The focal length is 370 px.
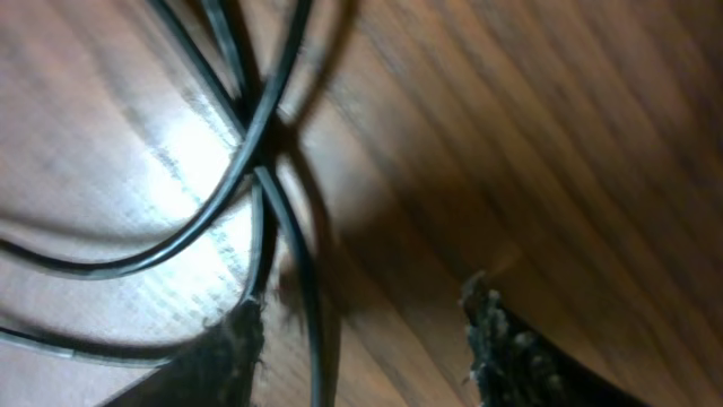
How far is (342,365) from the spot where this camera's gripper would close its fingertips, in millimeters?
22

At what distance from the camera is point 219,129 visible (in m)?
0.089

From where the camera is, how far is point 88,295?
117mm

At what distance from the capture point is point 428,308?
0.323 feet

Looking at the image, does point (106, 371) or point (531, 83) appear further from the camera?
point (106, 371)

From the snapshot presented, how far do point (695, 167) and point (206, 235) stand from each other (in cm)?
11.7

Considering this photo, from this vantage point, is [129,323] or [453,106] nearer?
[453,106]

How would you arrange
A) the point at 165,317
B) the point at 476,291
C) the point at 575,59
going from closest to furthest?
the point at 575,59 → the point at 476,291 → the point at 165,317

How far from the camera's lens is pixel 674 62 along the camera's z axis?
70 mm

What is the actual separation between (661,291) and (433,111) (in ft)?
0.229

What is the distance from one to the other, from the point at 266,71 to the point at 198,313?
2.96 inches

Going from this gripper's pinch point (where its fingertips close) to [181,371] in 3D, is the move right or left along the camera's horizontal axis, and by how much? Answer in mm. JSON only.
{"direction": "left", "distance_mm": 31}

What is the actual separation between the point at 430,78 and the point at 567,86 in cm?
2.8

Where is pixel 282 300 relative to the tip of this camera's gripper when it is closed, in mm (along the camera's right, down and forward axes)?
(-21, -7, 10)

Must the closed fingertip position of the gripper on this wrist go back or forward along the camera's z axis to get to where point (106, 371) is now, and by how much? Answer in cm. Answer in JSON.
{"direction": "forward", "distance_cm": 3.4}

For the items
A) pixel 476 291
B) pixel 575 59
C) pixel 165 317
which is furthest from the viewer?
pixel 165 317

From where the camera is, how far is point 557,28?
71mm

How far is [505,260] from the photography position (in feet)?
0.296

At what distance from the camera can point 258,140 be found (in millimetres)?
86

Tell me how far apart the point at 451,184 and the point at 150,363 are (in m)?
0.115

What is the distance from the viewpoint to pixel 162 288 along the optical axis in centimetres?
11.0

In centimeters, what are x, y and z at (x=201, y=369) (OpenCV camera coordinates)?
(-2.9, 3.1, 6.7)

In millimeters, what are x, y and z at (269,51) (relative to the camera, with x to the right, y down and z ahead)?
(-20, -33, 81)

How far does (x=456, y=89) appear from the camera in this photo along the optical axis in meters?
0.078

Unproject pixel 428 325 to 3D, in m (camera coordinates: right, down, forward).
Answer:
(0.019, 0.034, 0.100)
